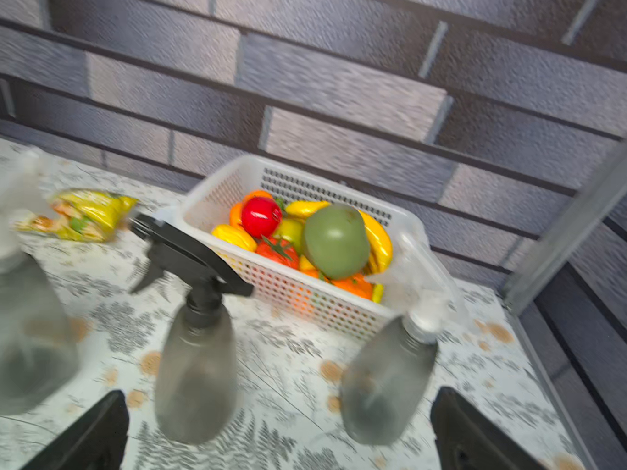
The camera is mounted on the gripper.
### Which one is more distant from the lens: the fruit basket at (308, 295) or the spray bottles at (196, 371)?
the fruit basket

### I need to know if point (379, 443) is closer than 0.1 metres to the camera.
no

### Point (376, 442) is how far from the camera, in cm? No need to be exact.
35 centimetres

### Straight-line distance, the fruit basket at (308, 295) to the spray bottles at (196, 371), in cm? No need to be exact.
18 centimetres

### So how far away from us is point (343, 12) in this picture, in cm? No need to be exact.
48 centimetres

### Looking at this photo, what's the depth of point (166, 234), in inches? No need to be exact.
8 inches

